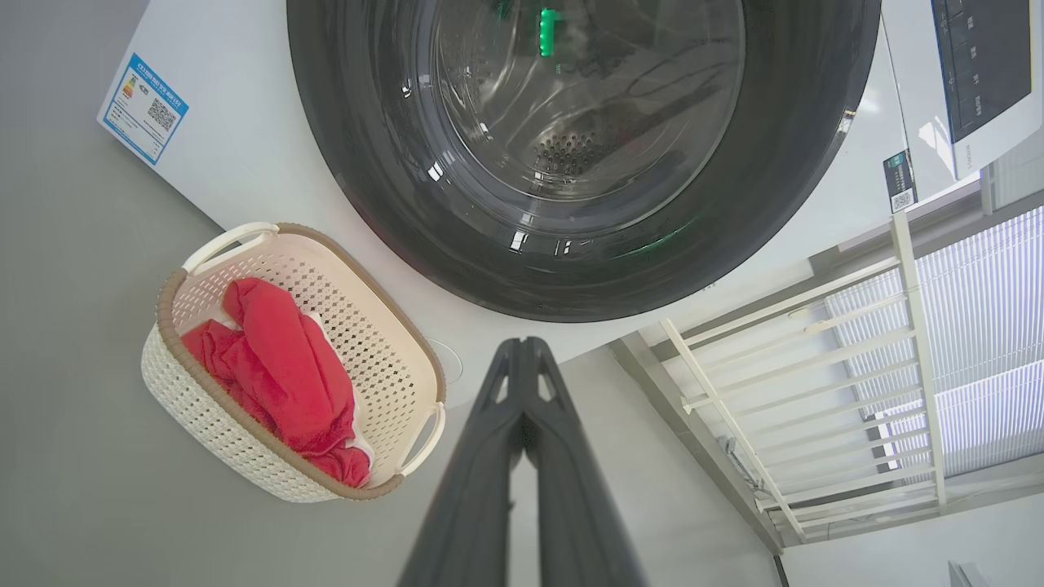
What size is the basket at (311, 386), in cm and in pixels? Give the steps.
True size ≈ 28.7 cm
Opposite edges: (186, 261), (403, 478)
Size in the image = √((403 − 186)² + (478 − 261)²) = 307 px
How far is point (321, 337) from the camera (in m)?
0.468
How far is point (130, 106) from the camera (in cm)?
41.3
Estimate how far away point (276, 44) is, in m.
0.362
